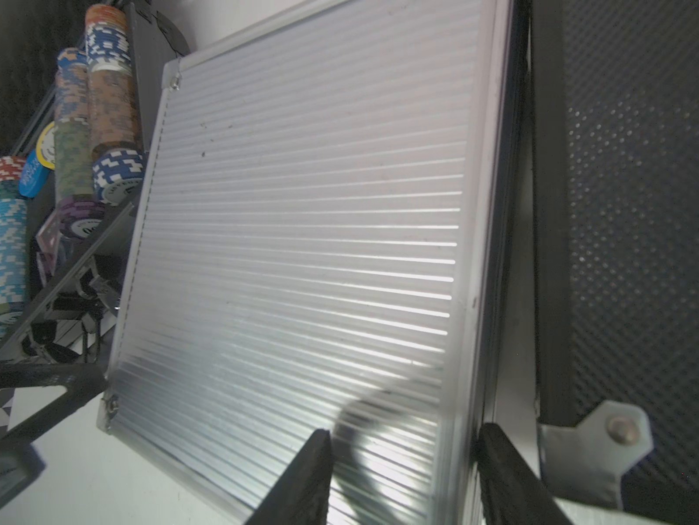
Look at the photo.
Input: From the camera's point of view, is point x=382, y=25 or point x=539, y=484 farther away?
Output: point x=382, y=25
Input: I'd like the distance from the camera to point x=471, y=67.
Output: 8.7 centimetres
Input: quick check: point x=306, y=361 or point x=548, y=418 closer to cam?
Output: point x=548, y=418
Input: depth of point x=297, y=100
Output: 12.3 centimetres
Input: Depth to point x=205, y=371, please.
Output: 12.7 centimetres
